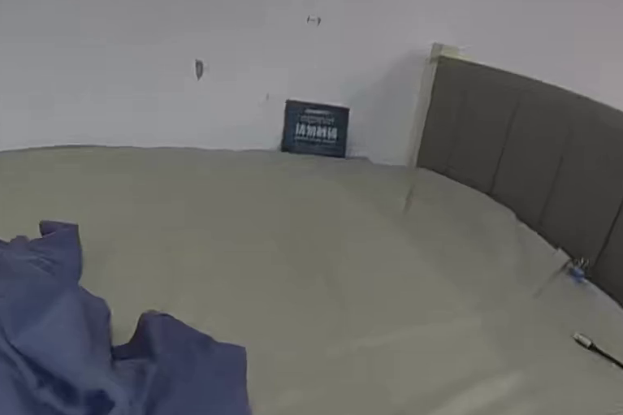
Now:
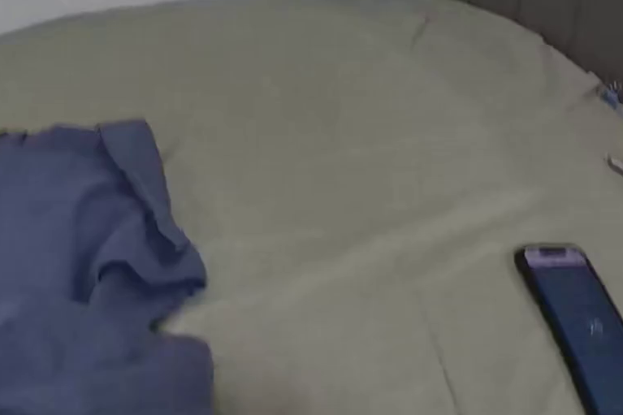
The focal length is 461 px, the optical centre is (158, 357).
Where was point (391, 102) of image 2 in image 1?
[390, 286]
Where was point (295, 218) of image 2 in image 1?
[316, 406]
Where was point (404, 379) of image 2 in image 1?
out of view
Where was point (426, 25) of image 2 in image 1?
[412, 200]
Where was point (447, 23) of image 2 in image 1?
[429, 197]
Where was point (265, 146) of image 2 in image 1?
[282, 326]
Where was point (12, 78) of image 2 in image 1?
[21, 203]
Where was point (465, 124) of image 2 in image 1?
[454, 310]
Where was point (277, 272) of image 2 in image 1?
out of view
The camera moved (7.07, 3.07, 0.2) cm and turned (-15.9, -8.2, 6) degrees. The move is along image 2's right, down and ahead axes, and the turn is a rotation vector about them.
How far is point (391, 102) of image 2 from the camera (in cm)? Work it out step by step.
Same point in image 1: (390, 286)
Lens distortion: too large to triangulate
Depth: about 40.5 cm
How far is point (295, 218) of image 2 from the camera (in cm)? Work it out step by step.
Same point in image 1: (316, 406)
Lens distortion: too large to triangulate
Depth: about 32.3 cm
